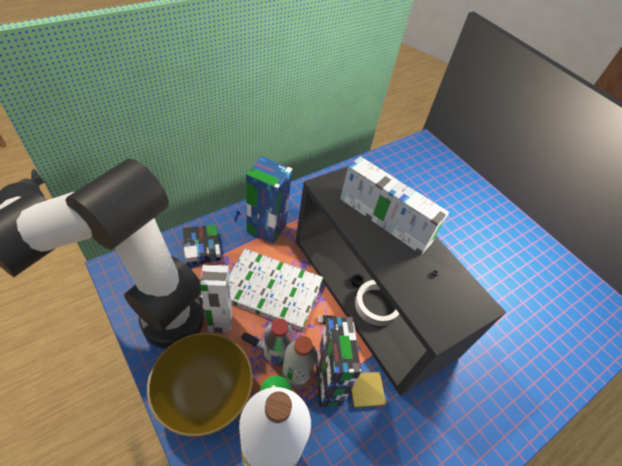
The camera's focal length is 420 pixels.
The box at (337,361) and the book at (273,288) sit about 28.5 cm from each other.
The bottle at (277,342) and the point at (2,357) sit about 133.4 cm from each other.
The point at (141,334) and the point at (157,321) sit about 14.5 cm from each other.
The point at (112,384) and the point at (362,275) sit about 109.4 cm from each other.
The point at (365,398) and the point at (318,370) sit about 10.1 cm from each other.
Depth comparison of the bottle at (277,342) and the point at (362,275): the farther is the point at (362,275).
The box at (337,361) appears at a camera distance of 63.9 cm.
